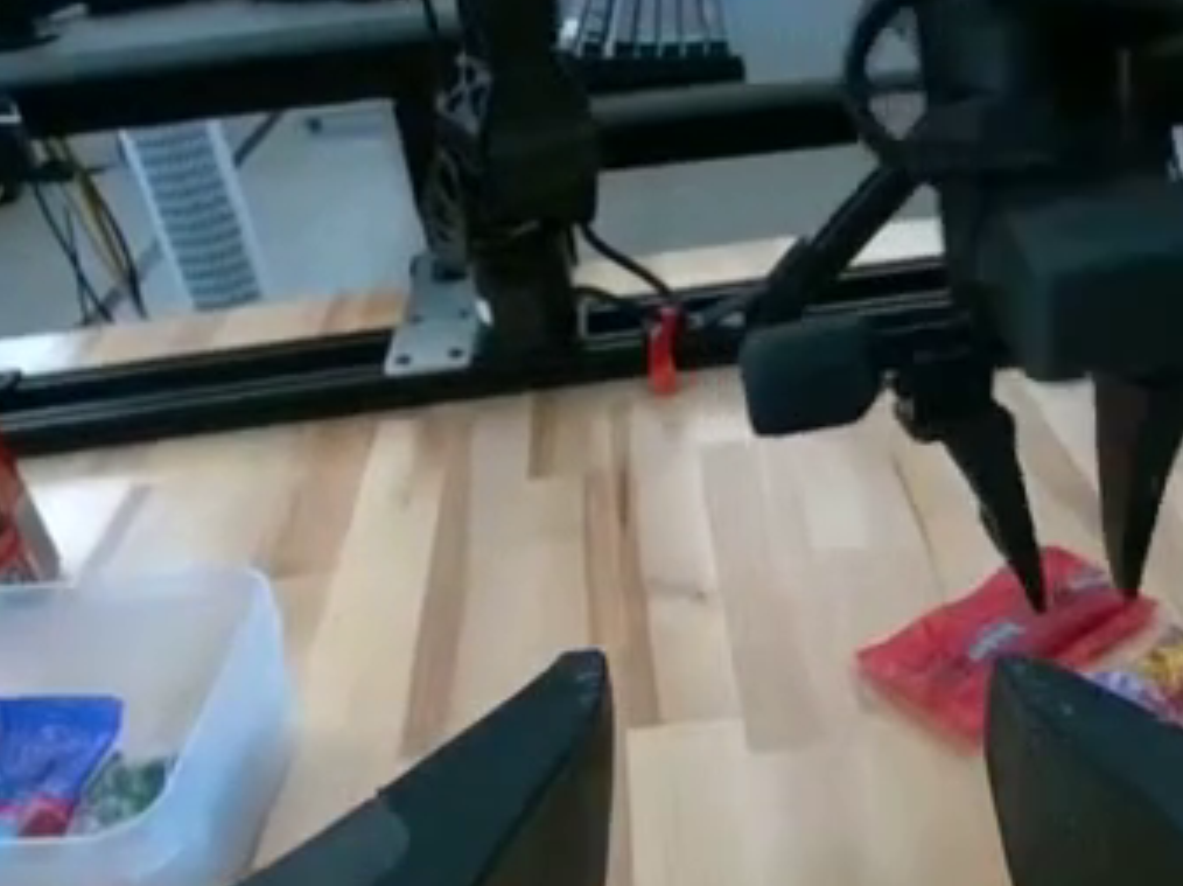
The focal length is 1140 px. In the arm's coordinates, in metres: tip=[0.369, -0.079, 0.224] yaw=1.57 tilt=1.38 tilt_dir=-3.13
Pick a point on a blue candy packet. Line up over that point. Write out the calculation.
Blue candy packet: pixel (8, 751)
Going straight down, the gripper lands: below the image
Gap right in the image ≈ -0.276 m
Gap up in the image ≈ 0.218 m
Image right, in the arm's axes = (cos(yaw), sin(yaw)) = (cos(1.57), sin(1.57)) = (0.001, 1.000)
Image up, in the arm's axes = (-sin(yaw), cos(yaw)) = (-1.000, 0.001)
Move = gap right * image right + gap up * image up = -0.276 * (0.001, 1.000) + 0.218 * (-1.000, 0.001) = (-0.218, -0.276) m
Goal = tip + move = (0.369, -0.079) + (-0.218, -0.276) = (0.151, -0.355) m
Distance to move = sqrt((-0.218)^2 + (-0.276)^2) = 0.352 m
Lined up before moving (within 0.02 m)? 0.352 >= 0.02, so no
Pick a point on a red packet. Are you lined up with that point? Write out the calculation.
Red packet: pixel (925, 667)
Going straight down, the gripper lands: below the image
Gap right in the image ≈ 0.059 m
Gap up in the image ≈ 0.257 m
Image right, in the arm's axes = (cos(yaw), sin(yaw)) = (cos(1.57), sin(1.57)) = (0.001, 1.000)
Image up, in the arm's axes = (-sin(yaw), cos(yaw)) = (-1.000, 0.001)
Move = gap right * image right + gap up * image up = 0.059 * (0.001, 1.000) + 0.257 * (-1.000, 0.001) = (-0.257, 0.059) m
Goal = tip + move = (0.369, -0.079) + (-0.257, 0.059) = (0.112, -0.020) m
Distance to move = sqrt((-0.257)^2 + 0.059^2) = 0.264 m
Lined up (within 0.02 m)? 0.264 >= 0.02, so no
